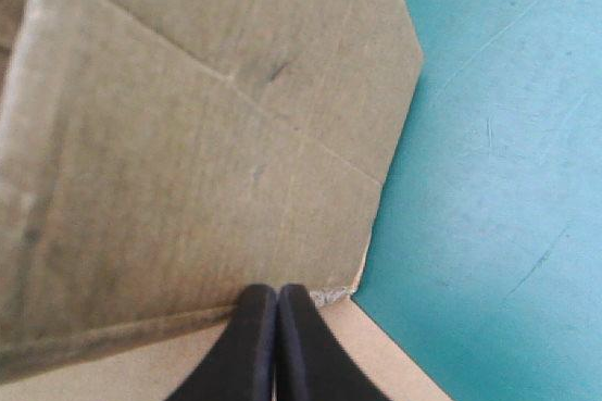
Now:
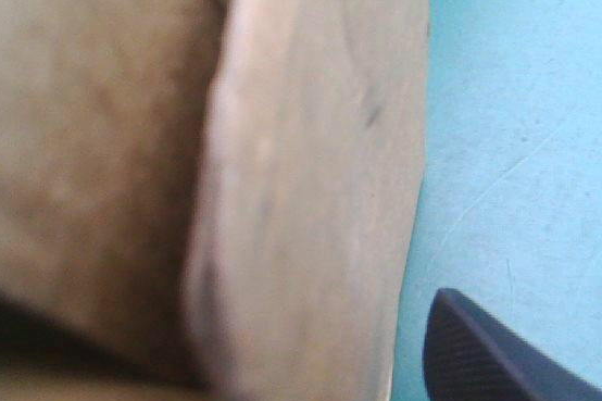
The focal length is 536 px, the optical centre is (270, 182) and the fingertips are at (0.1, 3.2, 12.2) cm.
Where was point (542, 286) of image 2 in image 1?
[517, 142]
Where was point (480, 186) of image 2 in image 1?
[468, 51]
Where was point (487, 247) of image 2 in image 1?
[469, 108]
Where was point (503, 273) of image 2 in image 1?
[483, 131]
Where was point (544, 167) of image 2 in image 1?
[530, 30]
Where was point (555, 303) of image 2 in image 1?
[527, 155]
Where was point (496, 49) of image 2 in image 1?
out of view
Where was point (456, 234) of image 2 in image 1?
[443, 97]
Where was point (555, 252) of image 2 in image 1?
[532, 109]
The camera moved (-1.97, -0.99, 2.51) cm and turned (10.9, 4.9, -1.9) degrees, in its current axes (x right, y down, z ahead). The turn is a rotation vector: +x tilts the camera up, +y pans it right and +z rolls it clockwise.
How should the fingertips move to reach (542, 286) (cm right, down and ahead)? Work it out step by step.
Same point in image 1: (517, 142)
Lens distortion: small
Corrected for the turn = (517, 142) rotated by (-10.9, -4.9, 1.9) degrees = (464, 251)
Disparity in x = 464 - 542 = -78 px
Pixels from centre = 464 - 270 = 194 px
Depth = (focal length * move right - pixels from centre * move ahead) / disparity = (536 * (-1.97) - 194 * 2.51) / (-78) = (-1055.92 - 486.94) / (-78) = -1542.86 / (-78) = 19.8 cm
Right of the camera = (x - centre x) * depth / focal length = (542 - 270) * 19.8 / 536 = 10.0 cm
Down from the camera = (y - centre y) * depth / focal length = (286 - 182) * 19.8 / 536 = 3.8 cm
Offset = (right, down, depth) - fingertips = (10.0, 3.8, 19.8) - (0.1, 3.2, 12.2) = (9.9, 0.6, 7.6) cm
Would the fingertips close on that exact spot? no
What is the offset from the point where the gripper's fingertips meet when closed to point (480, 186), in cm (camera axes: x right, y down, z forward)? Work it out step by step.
Same point in image 1: (468, 51)
Lens distortion: small
Corrected for the turn = (468, 51) rotated by (-10.9, -4.9, 1.9) degrees = (415, 163)
Disparity in x = 415 - 480 = -65 px
Pixels from centre = 415 - 270 = 145 px
Depth = (focal length * move right - pixels from centre * move ahead) / disparity = (536 * (-1.97) - 145 * 2.51) / (-65) = (-1055.92 - 363.95) / (-65) = -1419.87 / (-65) = 21.8 cm
Right of the camera = (x - centre x) * depth / focal length = (480 - 270) * 21.8 / 536 = 8.5 cm
Down from the camera = (y - centre y) * depth / focal length = (186 - 182) * 21.8 / 536 = 0.2 cm
Offset = (right, down, depth) - fingertips = (8.5, 0.2, 21.8) - (0.1, 3.2, 12.2) = (8.4, -3.0, 9.6) cm
Would the fingertips close on that exact spot? no
